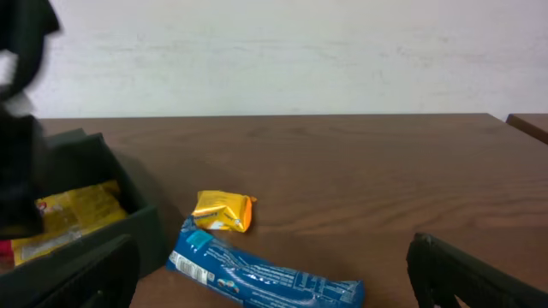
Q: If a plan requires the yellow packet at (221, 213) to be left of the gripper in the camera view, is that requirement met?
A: Yes.
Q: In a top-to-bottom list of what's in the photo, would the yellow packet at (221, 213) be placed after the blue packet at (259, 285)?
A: No.
